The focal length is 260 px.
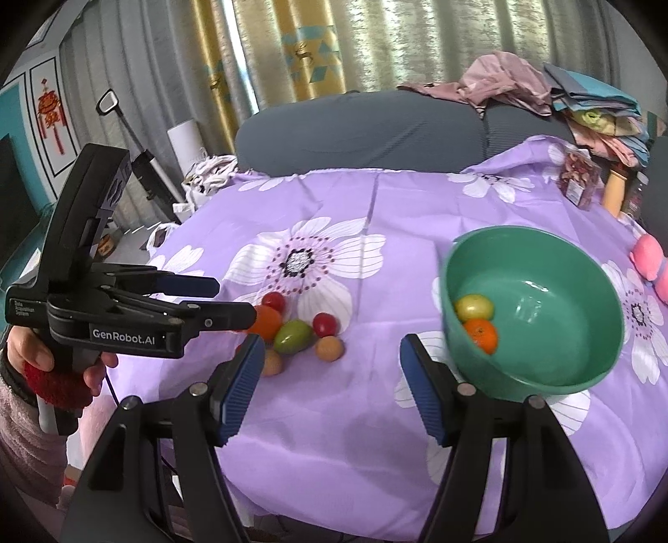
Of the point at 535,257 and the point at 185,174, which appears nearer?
the point at 535,257

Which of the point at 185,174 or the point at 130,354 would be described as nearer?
the point at 130,354

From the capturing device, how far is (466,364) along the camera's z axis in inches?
6.72

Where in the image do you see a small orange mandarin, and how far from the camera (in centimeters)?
[481, 334], 20.3 centimeters

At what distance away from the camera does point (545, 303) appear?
230 mm

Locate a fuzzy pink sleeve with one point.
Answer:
[21,438]

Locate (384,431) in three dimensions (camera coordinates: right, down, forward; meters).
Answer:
(0.039, 0.124, 0.173)

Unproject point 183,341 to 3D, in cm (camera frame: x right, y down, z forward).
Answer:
(-7.2, 3.2, 10.4)

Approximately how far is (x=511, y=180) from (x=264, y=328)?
608mm

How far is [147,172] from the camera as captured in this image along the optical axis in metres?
1.068

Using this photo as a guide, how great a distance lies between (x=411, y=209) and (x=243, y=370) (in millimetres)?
414

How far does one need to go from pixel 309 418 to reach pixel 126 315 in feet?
0.554

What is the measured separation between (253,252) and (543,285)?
41.1cm

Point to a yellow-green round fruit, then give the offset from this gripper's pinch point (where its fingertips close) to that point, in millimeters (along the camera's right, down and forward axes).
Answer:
(474, 307), offset (141, -2, 104)

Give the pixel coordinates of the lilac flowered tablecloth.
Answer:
(334,418)

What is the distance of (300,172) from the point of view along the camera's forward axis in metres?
0.707

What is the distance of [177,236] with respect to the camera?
1.760ft

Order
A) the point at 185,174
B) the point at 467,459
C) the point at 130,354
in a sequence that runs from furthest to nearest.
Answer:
the point at 185,174 → the point at 130,354 → the point at 467,459

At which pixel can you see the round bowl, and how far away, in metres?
(532, 309), 0.234 metres

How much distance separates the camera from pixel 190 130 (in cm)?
97.8

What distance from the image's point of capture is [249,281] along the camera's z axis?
1.160 feet

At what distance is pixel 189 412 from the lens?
6.1 cm
